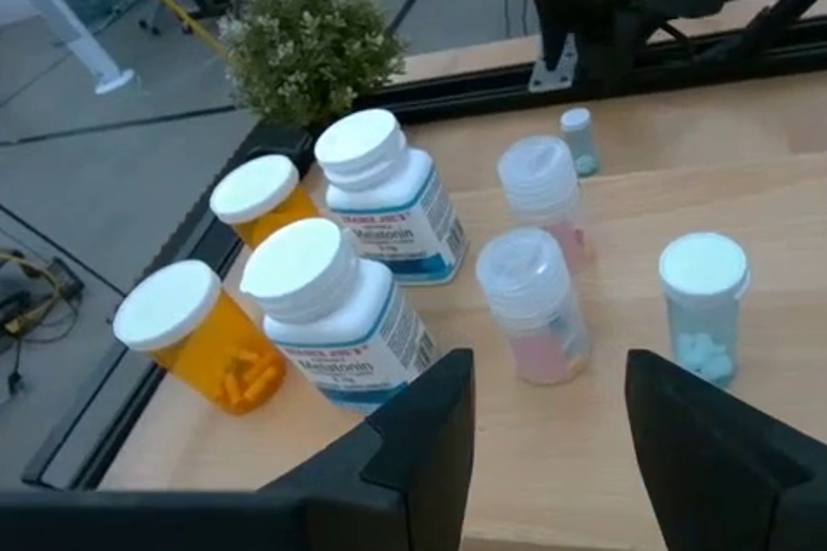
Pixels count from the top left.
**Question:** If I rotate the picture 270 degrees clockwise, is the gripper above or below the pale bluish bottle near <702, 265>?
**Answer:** Below

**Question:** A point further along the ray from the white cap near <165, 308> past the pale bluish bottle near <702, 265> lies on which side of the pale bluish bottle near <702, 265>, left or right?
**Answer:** Right

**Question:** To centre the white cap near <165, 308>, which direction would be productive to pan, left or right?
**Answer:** Left

